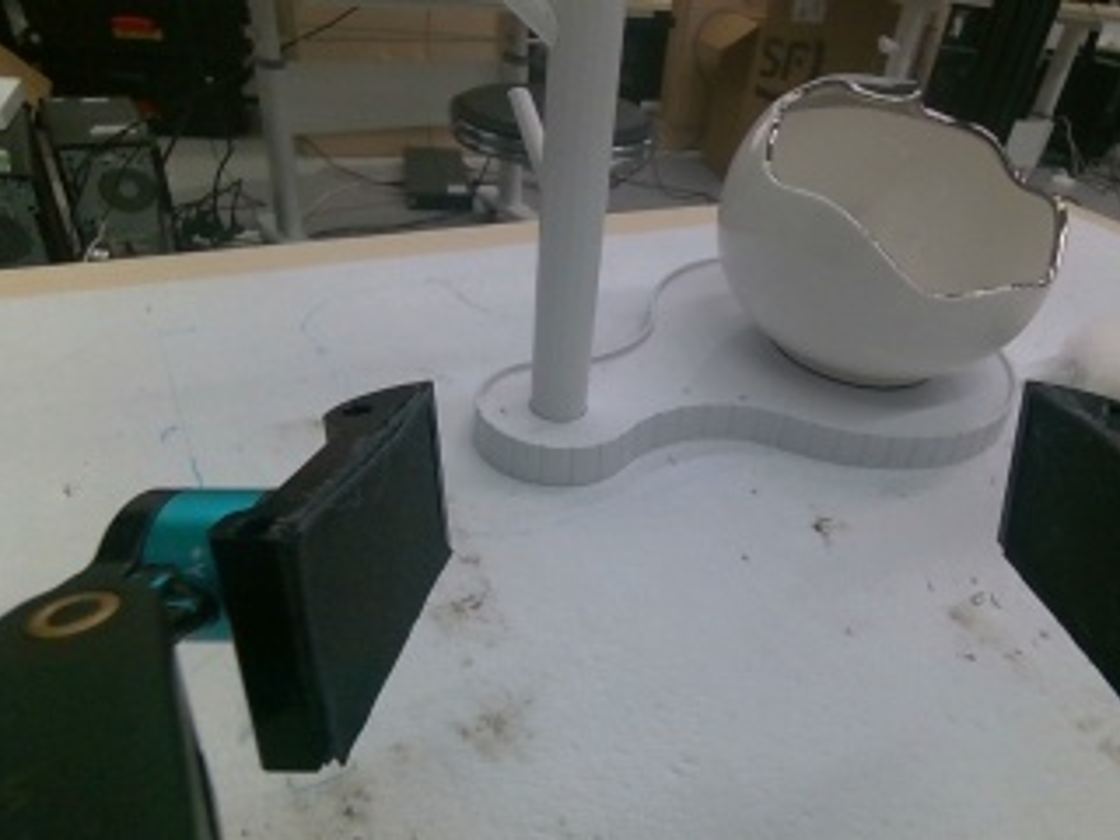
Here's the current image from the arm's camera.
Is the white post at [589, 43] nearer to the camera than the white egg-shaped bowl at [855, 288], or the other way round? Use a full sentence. Of the two, the white egg-shaped bowl at [855, 288] and the white post at [589, 43], the one nearest the camera is the white post.
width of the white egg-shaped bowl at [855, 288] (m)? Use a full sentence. The white egg-shaped bowl at [855, 288] has a width of 0.124 m.
